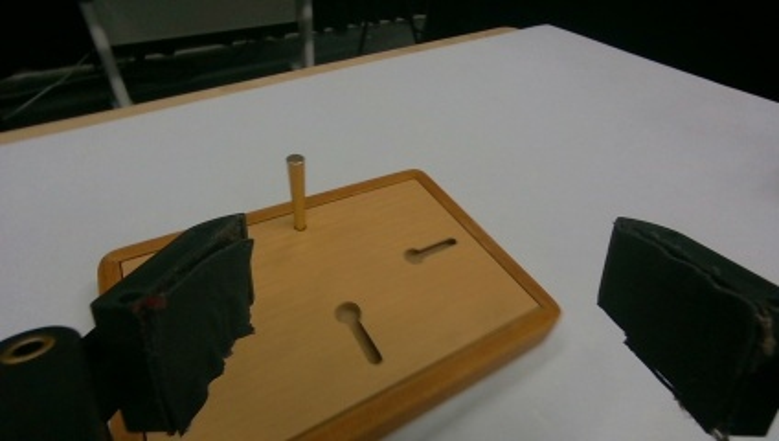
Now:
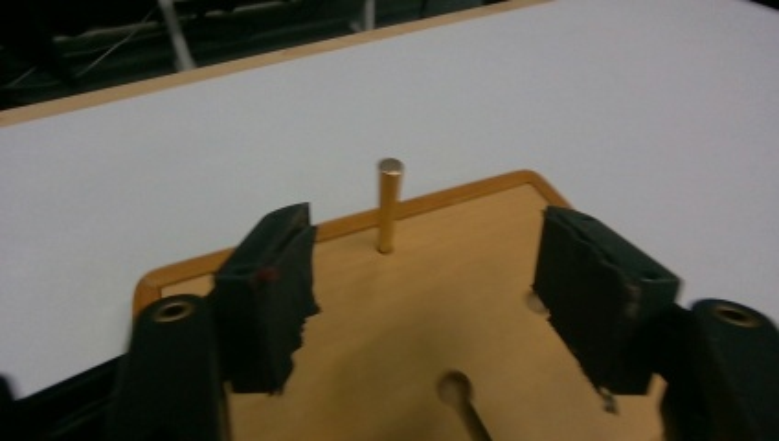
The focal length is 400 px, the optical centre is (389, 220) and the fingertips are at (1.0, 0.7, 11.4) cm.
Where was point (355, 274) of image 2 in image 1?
[276, 245]
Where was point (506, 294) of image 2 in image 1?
[390, 253]
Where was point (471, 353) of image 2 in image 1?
[361, 291]
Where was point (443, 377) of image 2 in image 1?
[340, 307]
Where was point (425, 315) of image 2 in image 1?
[329, 269]
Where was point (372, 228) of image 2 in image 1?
[291, 214]
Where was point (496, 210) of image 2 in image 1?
[388, 197]
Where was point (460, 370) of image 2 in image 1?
[353, 301]
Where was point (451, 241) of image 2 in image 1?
[351, 220]
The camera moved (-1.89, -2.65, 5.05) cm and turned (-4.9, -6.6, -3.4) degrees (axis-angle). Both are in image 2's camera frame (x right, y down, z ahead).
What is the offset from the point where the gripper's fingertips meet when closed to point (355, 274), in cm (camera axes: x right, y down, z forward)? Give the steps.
In image 1: (276, 245)
Lens distortion: small
With the camera's turn undone = (276, 245) rotated by (4.9, 6.6, 3.4) degrees = (324, 205)
Parallax in y = 205 - 274 = -69 px
Pixels from centre = 205 - 220 = -15 px
Depth = (focal length · move down - pixels from centre · move ahead) / parallax = (400 · (-2.65) - (-15) · 5.05) / (-69) = (-1060 - (-75.75)) / (-69) = -984.25 / (-69) = 14.3 cm
Right of the camera = (x - centre x) · depth / focal length = (355 - 389) · 14.3 / 400 = -1.2 cm
Down from the camera = (y - centre y) · depth / focal length = (274 - 220) · 14.3 / 400 = 1.9 cm
Offset = (right, down, depth) - fingertips = (-1.2, 1.9, 14.3) - (1.0, 0.7, 11.4) = (-2.2, 1.2, 2.9) cm
Would the fingertips close on that exact spot? no
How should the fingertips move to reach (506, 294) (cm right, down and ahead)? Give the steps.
In image 1: (390, 253)
Lens distortion: small
With the camera's turn undone = (390, 253) rotated by (4.9, 6.6, 3.4) degrees = (435, 220)
Parallax in y = 220 - 294 = -74 px
Pixels from centre = 220 - 220 = 0 px
Depth = (focal length · move down - pixels from centre · move ahead) / parallax = (400 · (-2.65) - 0 · 5.05) / (-74) = (-1060 - 0) / (-74) = -1060 / (-74) = 14.3 cm
Right of the camera = (x - centre x) · depth / focal length = (506 - 389) · 14.3 / 400 = 4.2 cm
Down from the camera = (y - centre y) · depth / focal length = (294 - 220) · 14.3 / 400 = 2.6 cm
Offset = (right, down, depth) - fingertips = (4.2, 2.6, 14.3) - (1.0, 0.7, 11.4) = (3.2, 1.9, 2.9) cm
Would the fingertips close on that exact spot? no
